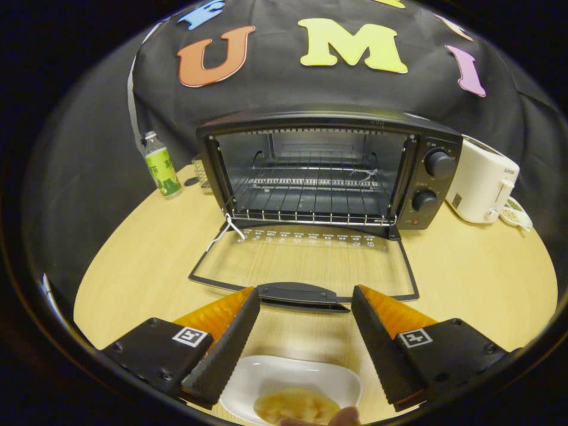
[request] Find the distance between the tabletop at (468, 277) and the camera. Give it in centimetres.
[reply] The tabletop at (468, 277) sits about 16.8 cm away.
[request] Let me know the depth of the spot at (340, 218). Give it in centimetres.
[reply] I'd say 25.5 cm.
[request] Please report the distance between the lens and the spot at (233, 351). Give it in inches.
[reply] Close to 3.0 in.
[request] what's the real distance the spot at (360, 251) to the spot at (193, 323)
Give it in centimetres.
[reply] Approximately 23.7 cm.
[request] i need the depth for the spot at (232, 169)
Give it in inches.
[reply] Depth: 11.3 in.
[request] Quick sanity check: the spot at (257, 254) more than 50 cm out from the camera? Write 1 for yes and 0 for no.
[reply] 0
